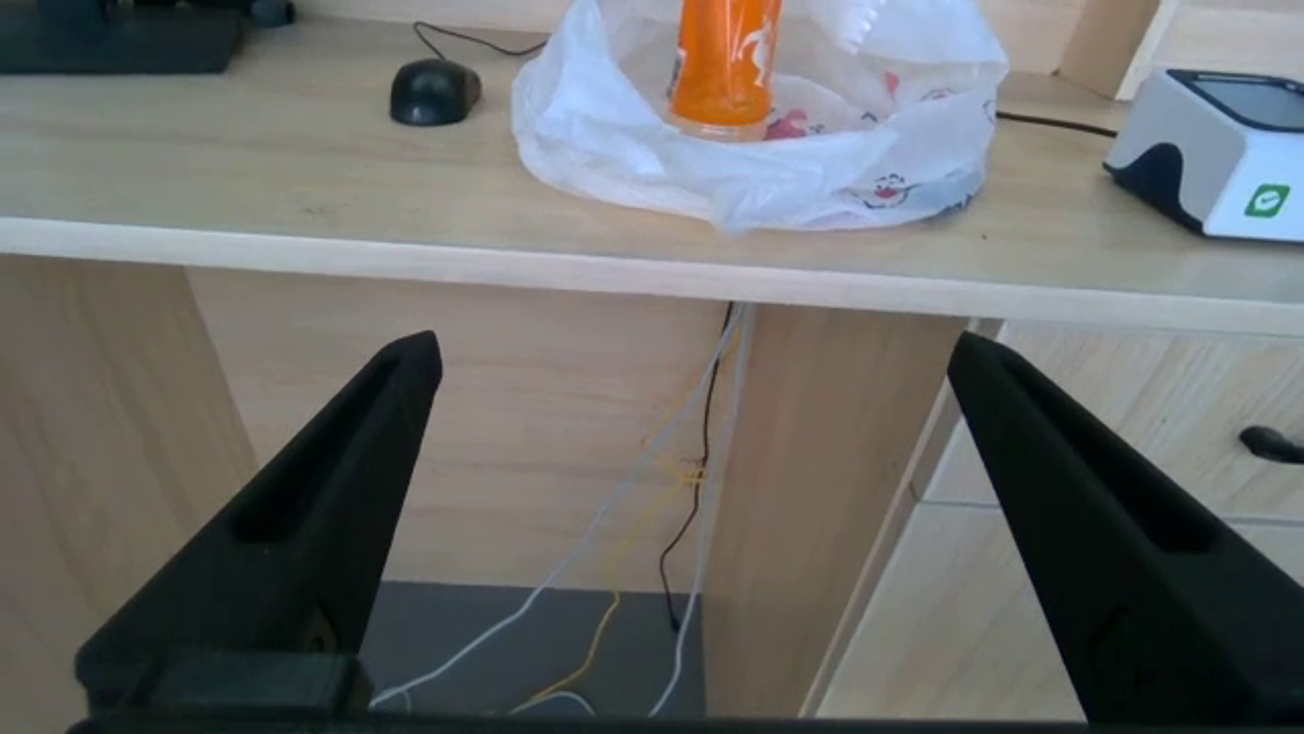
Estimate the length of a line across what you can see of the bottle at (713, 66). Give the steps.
Actual size ≈ 5.9 cm
Opposite edges: (678, 63), (771, 73)
Apparent size = √((771 − 678)² + (73 − 63)²) = 94 px
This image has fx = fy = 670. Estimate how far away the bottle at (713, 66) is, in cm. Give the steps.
Depth = focal length × actual size ÷ apparent size = 670 × 5.9 ÷ 94 = 42.1 cm
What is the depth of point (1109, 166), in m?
0.436
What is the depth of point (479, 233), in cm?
32.2
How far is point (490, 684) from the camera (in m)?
1.091
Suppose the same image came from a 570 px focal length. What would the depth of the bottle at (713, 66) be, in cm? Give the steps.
Depth = focal length × actual size ÷ apparent size = 570 × 5.9 ÷ 94 = 35.8 cm
